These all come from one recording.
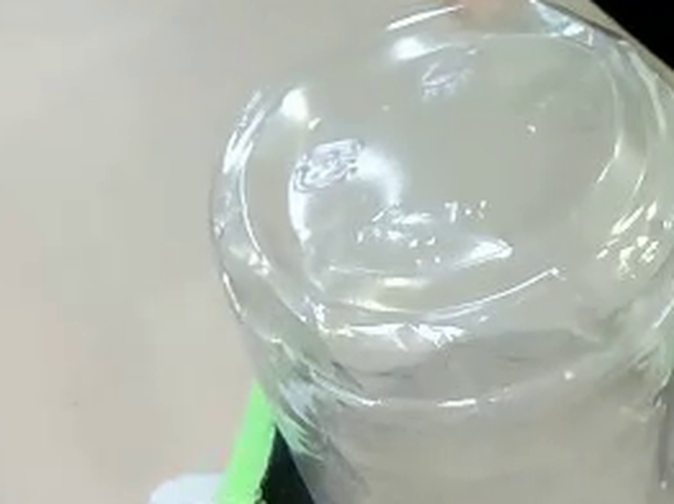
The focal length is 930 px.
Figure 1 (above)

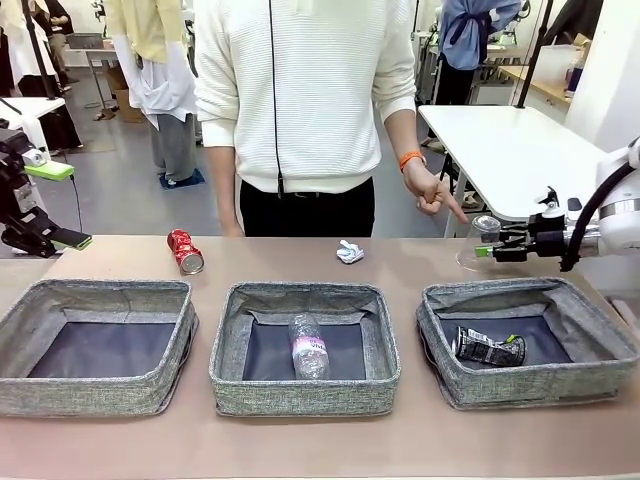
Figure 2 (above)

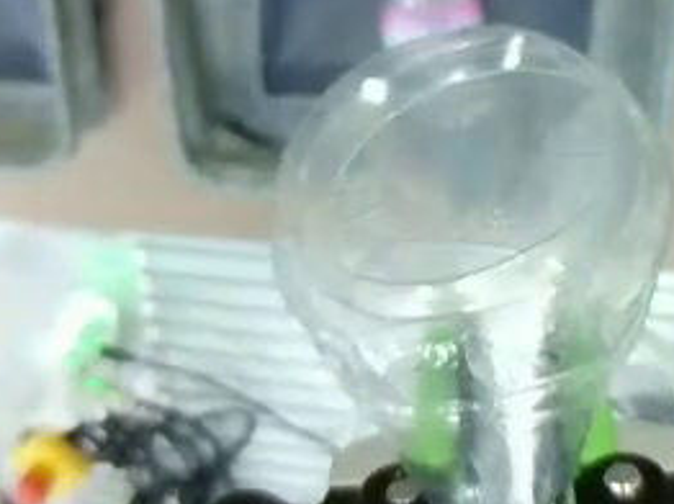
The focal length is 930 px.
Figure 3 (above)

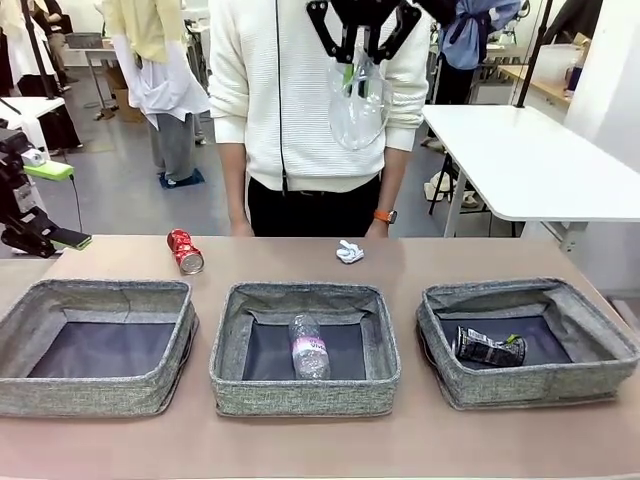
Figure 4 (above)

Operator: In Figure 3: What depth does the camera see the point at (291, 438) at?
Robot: 977mm
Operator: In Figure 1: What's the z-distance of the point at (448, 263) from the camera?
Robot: 117mm
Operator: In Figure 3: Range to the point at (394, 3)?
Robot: 518mm
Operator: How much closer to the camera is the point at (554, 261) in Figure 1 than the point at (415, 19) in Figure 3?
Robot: 398mm
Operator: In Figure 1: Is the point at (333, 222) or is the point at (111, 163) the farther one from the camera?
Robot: the point at (111, 163)
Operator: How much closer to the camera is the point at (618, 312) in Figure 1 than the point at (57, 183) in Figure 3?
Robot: 572mm
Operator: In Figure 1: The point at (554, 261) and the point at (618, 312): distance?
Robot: 10mm
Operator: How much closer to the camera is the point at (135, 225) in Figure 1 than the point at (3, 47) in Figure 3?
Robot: 363mm
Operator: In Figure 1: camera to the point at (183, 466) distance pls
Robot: 210mm
